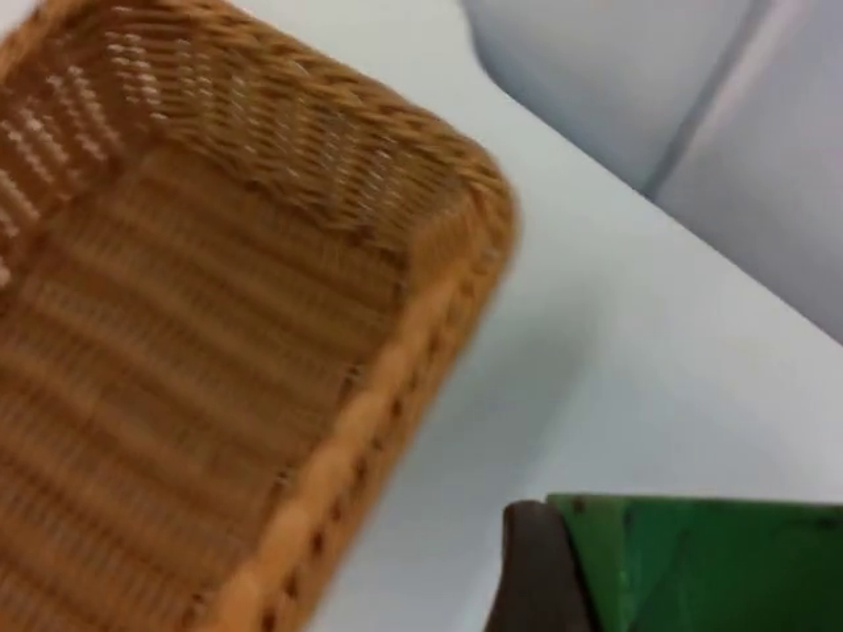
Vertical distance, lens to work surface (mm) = 304
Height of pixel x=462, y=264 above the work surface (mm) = 61
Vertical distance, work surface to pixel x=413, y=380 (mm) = 64
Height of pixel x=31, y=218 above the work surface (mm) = 21
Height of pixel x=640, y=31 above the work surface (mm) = 43
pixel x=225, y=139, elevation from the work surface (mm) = 20
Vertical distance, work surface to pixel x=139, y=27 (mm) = 54
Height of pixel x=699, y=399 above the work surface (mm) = 0
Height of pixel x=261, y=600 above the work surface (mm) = 62
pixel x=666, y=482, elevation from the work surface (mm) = 0
